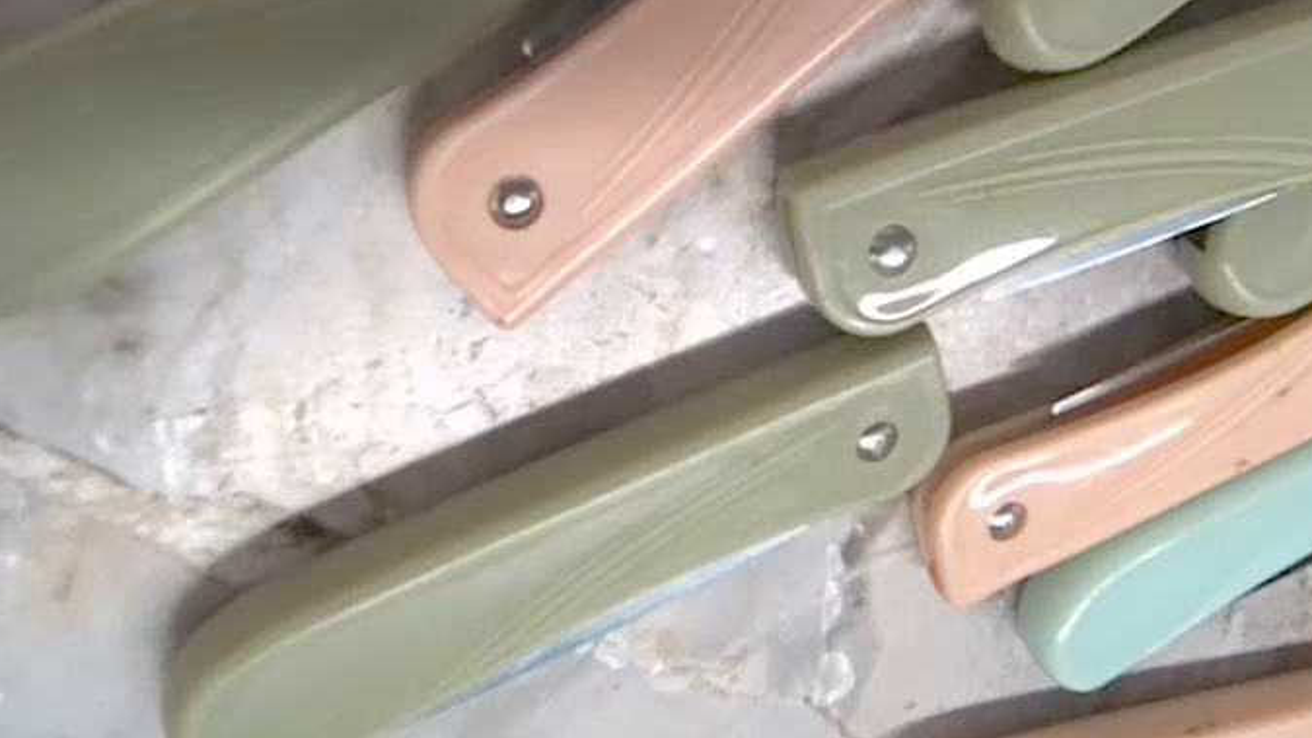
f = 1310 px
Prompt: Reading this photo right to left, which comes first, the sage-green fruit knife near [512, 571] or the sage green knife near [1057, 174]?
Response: the sage green knife

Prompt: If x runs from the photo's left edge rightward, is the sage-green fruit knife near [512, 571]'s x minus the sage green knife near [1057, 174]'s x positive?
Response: no

